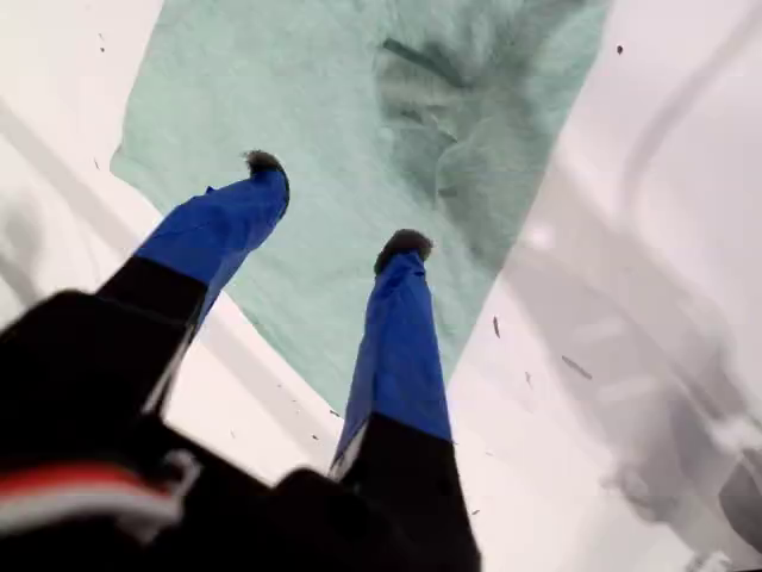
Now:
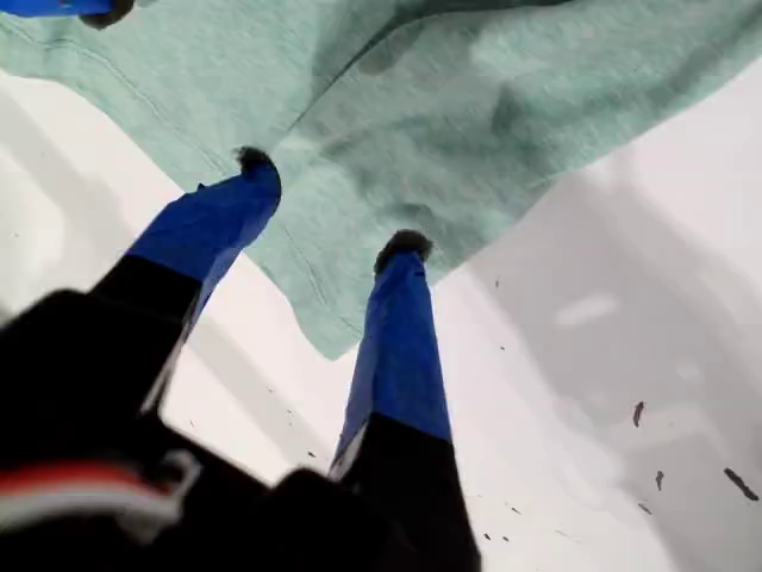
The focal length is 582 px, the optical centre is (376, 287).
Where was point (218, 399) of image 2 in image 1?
[242, 403]
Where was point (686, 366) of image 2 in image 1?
[518, 282]
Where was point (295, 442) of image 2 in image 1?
[302, 428]
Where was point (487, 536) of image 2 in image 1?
hidden
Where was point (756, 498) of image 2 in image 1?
[594, 378]
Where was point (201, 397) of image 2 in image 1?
[230, 404]
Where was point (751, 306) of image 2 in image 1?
[537, 228]
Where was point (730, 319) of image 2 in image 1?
[529, 240]
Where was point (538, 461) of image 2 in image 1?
[456, 391]
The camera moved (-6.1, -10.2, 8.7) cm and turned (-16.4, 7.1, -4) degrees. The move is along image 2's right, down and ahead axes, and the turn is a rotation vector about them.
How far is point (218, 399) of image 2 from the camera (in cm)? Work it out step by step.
Same point in image 1: (242, 403)
Lens distortion: small
Corrected for the turn = (242, 403) rotated by (16.4, -7.1, 4) degrees = (163, 223)
Disparity in y = 223 − 399 = -176 px
Pixels from centre = 223 − 287 = -64 px
Depth = (focal length × move down − pixels from centre × move ahead) / disparity = (582 × (-10.2) − (-64) × 8.7) / (-176) = (-5936.4 − (-556.8)) / (-176) = -5379.6 / (-176) = 30.6 cm
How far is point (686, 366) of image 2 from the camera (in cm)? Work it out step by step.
Same point in image 1: (518, 282)
Lens distortion: small
Corrected for the turn = (518, 282) rotated by (16.4, -7.1, 4) degrees = (453, 120)
Disparity in y = 120 − 366 = -246 px
Pixels from centre = 120 − 287 = -167 px
Depth = (focal length × move down − pixels from centre × move ahead) / disparity = (582 × (-10.2) − (-167) × 8.7) / (-246) = (-5936.4 − (-1452.9)) / (-246) = -4483.5 / (-246) = 18.2 cm
